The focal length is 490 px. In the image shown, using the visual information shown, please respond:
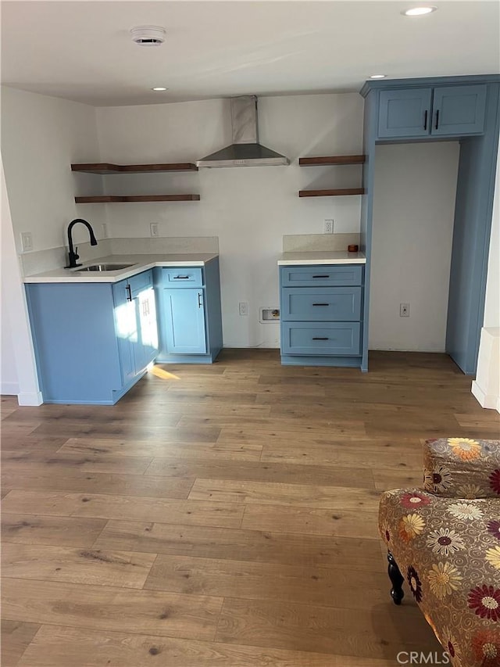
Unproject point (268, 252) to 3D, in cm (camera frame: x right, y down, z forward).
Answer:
(17, -73, 450)

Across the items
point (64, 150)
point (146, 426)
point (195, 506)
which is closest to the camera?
point (195, 506)

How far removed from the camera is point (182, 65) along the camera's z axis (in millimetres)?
2869

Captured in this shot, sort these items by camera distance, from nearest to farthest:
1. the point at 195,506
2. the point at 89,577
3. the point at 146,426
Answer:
the point at 89,577, the point at 195,506, the point at 146,426

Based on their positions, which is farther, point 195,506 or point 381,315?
point 381,315

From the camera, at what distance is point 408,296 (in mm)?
4434

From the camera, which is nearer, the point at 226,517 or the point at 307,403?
the point at 226,517

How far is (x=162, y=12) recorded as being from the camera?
196cm

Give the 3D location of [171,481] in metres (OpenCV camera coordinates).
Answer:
(-0.42, 0.79, 2.63)

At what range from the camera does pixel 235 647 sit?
5.44ft

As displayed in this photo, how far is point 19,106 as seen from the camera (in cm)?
334

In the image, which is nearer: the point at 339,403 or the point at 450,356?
the point at 339,403

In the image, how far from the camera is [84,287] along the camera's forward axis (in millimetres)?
3420

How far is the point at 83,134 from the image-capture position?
4188 mm

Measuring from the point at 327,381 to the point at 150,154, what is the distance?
255cm

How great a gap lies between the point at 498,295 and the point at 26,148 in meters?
3.48

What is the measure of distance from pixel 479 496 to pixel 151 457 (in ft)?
5.92

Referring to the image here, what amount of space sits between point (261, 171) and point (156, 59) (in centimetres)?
176

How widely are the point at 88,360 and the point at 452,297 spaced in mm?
3049

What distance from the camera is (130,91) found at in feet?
12.0

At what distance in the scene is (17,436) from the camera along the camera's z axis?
3.19 meters

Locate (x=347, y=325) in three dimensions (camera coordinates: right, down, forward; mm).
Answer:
(798, -64, 4047)

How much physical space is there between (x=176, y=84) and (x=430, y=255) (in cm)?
251
